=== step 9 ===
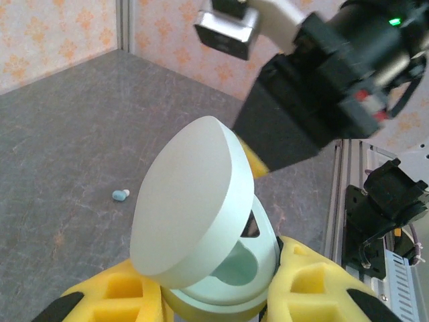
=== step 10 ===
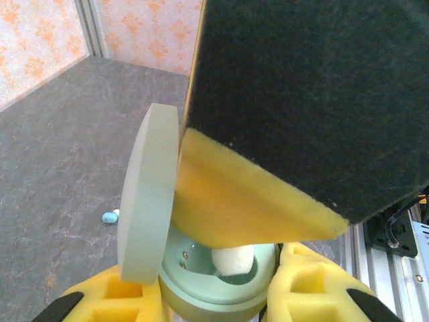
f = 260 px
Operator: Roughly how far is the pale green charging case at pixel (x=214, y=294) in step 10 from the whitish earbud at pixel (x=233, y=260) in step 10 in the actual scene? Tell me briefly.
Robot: I get 0.011 m.
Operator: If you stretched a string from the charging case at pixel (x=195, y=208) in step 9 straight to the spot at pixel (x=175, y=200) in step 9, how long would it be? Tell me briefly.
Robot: They're about 0.010 m apart.
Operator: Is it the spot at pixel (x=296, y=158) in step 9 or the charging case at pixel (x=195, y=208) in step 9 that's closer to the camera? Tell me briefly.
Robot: Looks like the charging case at pixel (x=195, y=208) in step 9.
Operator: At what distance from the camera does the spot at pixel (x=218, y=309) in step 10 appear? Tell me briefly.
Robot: The spot at pixel (x=218, y=309) in step 10 sits about 0.073 m away.
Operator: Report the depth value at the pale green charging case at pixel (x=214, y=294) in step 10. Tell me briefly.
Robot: Around 0.074 m.
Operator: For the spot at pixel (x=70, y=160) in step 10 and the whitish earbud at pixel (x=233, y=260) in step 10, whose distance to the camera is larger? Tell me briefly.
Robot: Farther: the spot at pixel (x=70, y=160) in step 10
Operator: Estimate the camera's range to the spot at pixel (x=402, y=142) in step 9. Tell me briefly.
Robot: 0.682 m.
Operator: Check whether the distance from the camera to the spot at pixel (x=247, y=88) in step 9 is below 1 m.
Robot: yep
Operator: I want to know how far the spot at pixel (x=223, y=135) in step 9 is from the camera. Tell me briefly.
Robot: About 0.072 m from the camera.
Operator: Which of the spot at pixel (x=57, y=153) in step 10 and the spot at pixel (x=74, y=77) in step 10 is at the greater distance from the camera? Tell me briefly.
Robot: The spot at pixel (x=74, y=77) in step 10, I'd say.
